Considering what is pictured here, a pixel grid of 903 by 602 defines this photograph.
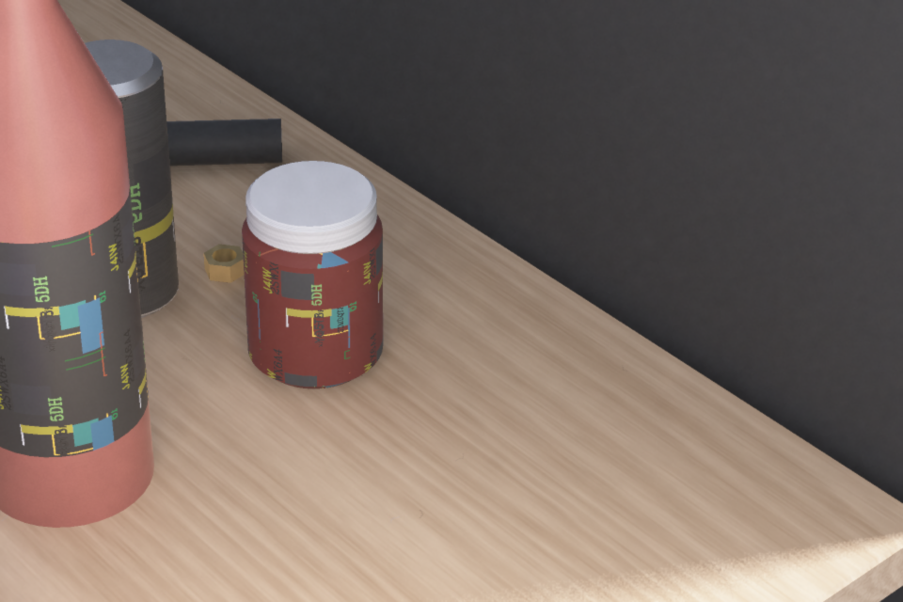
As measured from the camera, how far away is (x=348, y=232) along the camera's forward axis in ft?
3.101

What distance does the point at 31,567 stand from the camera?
2.918ft

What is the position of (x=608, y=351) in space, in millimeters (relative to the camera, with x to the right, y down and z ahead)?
(77, 25, 1022)

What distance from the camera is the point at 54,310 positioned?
844 mm

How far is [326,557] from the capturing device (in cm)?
89.8

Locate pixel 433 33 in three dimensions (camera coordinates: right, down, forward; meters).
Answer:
(-0.010, -0.142, 1.097)

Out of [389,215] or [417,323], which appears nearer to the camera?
[417,323]

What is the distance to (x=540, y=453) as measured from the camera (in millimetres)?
957

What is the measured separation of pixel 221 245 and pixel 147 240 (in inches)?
2.75

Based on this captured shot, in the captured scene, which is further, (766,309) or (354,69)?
(354,69)

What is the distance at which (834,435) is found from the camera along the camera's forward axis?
97.2 cm

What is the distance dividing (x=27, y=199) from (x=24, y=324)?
6.0 centimetres

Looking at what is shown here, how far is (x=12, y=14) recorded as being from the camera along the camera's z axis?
0.790m

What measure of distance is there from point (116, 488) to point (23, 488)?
0.040m

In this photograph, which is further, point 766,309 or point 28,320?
point 766,309

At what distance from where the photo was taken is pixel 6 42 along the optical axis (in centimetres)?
79.3

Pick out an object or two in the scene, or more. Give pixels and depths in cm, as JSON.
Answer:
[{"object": "nut", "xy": [224, 262], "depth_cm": 106.2}]

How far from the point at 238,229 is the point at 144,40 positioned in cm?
22.2
